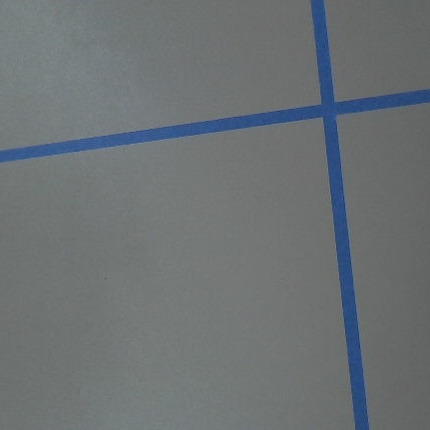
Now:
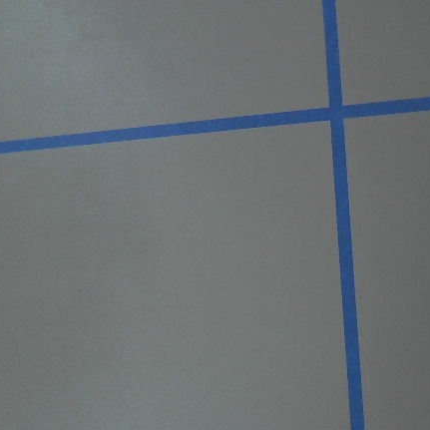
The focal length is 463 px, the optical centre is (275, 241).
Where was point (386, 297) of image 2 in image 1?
[385, 291]
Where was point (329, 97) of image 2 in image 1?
[321, 94]
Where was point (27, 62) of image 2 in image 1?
[20, 71]
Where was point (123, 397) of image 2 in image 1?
[127, 400]
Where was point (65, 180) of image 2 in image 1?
[62, 186]
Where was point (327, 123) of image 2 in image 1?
[320, 120]
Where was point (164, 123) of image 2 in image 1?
[158, 126]
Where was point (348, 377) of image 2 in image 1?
[350, 372]
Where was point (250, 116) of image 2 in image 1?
[243, 116]
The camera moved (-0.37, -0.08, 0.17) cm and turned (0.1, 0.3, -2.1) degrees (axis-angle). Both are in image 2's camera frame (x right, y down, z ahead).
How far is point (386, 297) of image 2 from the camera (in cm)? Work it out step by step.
In image 1: (385, 291)
Lens distortion: small
Corrected for the turn = (385, 291) rotated by (-0.1, -0.3, 2.1) degrees = (381, 296)
Disparity in x = 381 - 386 = -5 px, too small to triangulate
Estimated depth ≈ 33.8 cm
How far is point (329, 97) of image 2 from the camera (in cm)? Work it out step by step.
In image 1: (321, 94)
Lens distortion: small
Corrected for the turn = (321, 94) rotated by (-0.1, -0.3, 2.1) degrees = (324, 97)
Disparity in x = 324 - 329 = -5 px, too small to triangulate
Estimated depth ≈ 34.6 cm
